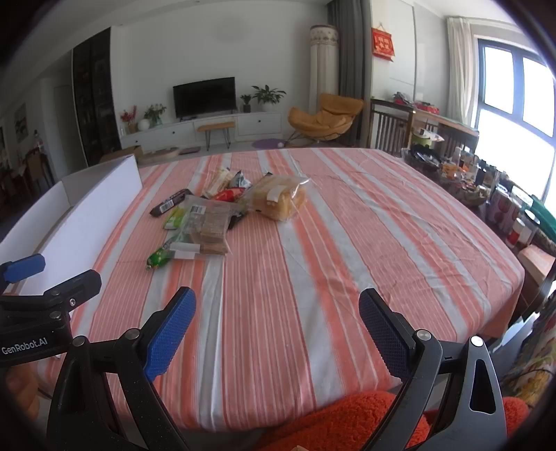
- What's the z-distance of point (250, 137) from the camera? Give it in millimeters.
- About 2694 millimeters from the camera.
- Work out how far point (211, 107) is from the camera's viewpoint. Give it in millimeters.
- Estimated at 2482 millimeters.
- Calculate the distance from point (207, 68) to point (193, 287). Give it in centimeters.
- ~303.4 centimeters
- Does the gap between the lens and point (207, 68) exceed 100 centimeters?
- Yes.
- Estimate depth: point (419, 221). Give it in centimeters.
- Point (419, 221) sits about 35.6 centimeters away.
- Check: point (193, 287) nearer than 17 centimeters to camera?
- No.
